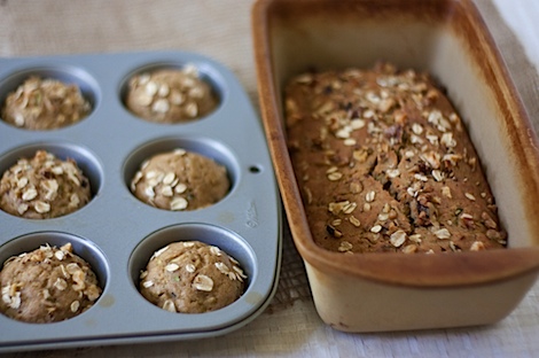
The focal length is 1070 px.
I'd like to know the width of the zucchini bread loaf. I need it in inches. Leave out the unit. 4.7
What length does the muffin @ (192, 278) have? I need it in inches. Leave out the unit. 2.4
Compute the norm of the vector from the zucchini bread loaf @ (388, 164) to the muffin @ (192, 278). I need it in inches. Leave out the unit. 5.6
